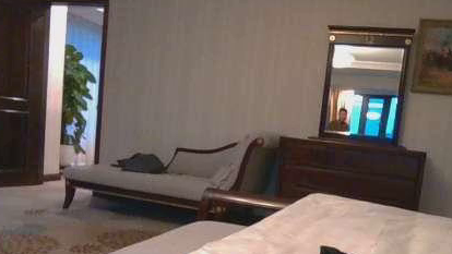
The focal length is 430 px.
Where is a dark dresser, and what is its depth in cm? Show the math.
Pixel: (383, 173)
Opposite edges: (280, 165), (421, 179)
Span in the image = √((421 − 280)² + (179 − 165)²) = 142 px
Physical span ≈ 110.3 cm
Depth = focal length × physical span / span in the image = 430 × 110.3 / 142 = 334.0 cm
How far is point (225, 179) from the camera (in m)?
3.47
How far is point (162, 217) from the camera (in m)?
3.89
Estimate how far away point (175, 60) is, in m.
4.21
